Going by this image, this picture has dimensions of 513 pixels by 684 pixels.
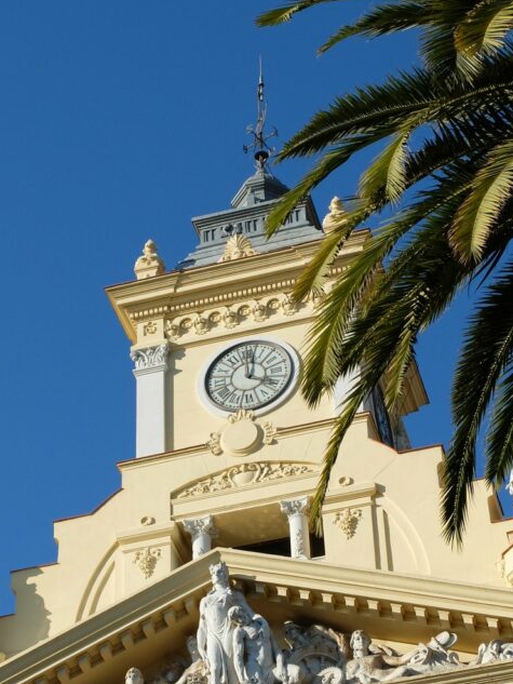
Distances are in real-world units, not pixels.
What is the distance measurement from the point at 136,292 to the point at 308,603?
9.74 m

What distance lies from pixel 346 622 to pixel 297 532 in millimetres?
3453

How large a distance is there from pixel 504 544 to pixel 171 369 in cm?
819

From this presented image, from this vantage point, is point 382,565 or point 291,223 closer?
point 382,565

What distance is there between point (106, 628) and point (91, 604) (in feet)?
10.8

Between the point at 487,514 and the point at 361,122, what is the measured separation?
11712 millimetres

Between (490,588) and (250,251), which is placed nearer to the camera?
(490,588)

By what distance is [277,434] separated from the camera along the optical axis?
30.9 meters

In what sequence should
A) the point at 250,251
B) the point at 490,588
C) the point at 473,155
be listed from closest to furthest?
the point at 473,155 < the point at 490,588 < the point at 250,251

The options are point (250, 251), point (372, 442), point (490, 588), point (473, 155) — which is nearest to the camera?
point (473, 155)

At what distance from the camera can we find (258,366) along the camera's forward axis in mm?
32890

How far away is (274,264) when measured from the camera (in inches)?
1331

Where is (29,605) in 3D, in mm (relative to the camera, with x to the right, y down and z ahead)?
(-3462, 4020, 29574)

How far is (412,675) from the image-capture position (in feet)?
81.3

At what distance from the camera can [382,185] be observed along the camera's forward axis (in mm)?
16729

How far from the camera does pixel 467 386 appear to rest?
17.4 m

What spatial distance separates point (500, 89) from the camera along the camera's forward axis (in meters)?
16.8

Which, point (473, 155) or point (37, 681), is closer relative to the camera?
point (473, 155)

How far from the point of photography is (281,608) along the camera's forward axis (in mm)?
26444

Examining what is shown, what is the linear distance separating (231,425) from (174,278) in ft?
13.0

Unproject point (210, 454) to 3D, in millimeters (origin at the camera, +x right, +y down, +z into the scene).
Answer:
(-738, 1786, 30961)

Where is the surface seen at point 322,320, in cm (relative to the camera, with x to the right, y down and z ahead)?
(60, -20, 1774)

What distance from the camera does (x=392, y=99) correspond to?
680 inches
